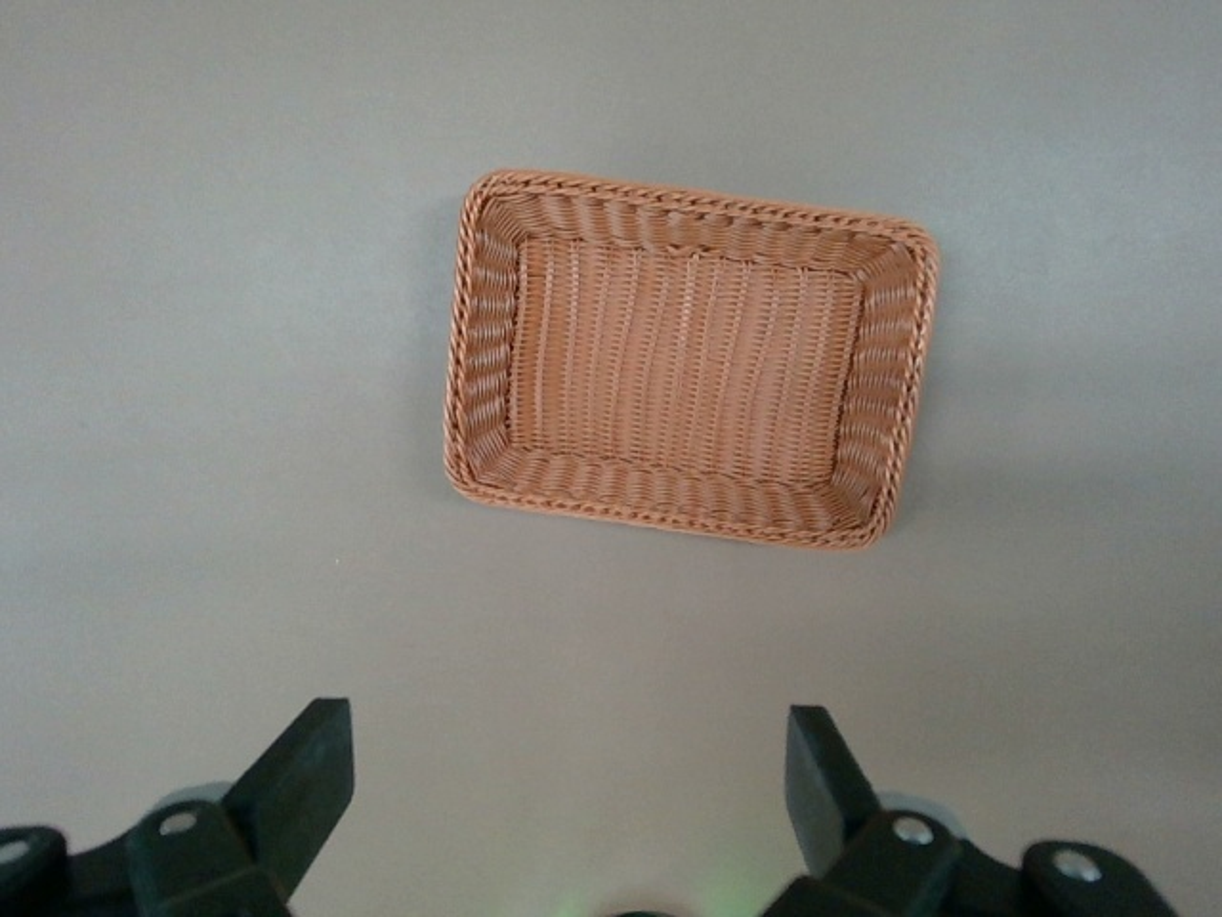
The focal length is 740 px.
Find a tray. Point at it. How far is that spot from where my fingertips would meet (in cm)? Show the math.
Where the fingertips would meet: at (570, 746), depth ≈ 16.4 cm
Tray: at (694, 362), depth ≈ 60.0 cm
Ahead = object depth - fingertip depth = 60.0 - 16.4 = 43.6 cm
Right of the fingertips ≈ 7.3 cm
Down from the fingertips ≈ -14.7 cm
Distance = √(ahead² + right² + down²) = √(43.6² + 7.3² + (-14.7)²) = 46.6 cm
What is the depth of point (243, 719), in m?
0.68
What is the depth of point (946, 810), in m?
0.67
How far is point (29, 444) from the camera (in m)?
0.64
